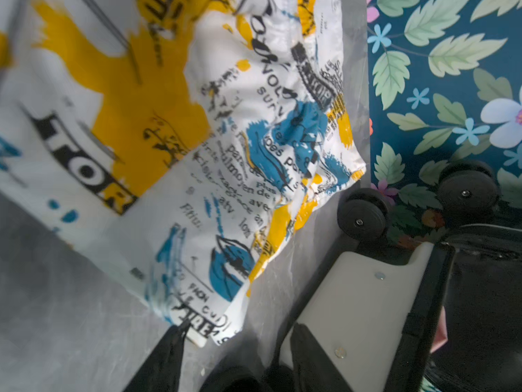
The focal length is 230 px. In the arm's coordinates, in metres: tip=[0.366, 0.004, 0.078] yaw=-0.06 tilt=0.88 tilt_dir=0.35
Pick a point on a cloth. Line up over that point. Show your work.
Cloth: pixel (152, 117)
Where the gripper would land: (191, 310)
Offset right in the image ≈ -0.003 m
Offset up in the image ≈ 0.086 m
Image right, in the arm's axes = (cos(yaw), sin(yaw)) = (cos(-0.06), sin(-0.06)) = (0.998, -0.060)
Image up, in the arm's axes = (-sin(yaw), cos(yaw)) = (0.060, 0.998)
Move = offset right × image right + offset up × image up = -0.003 × (0.998, -0.060) + 0.086 × (0.060, 0.998) = (0.002, 0.086) m
Goal = tip + move = (0.366, 0.004) + (0.002, 0.086) = (0.368, 0.090) m
Distance to move = √(0.002² + 0.086²) = 0.086 m
Lined up to begin with (within 0.02 m)? 0.086 ≥ 0.02, so no
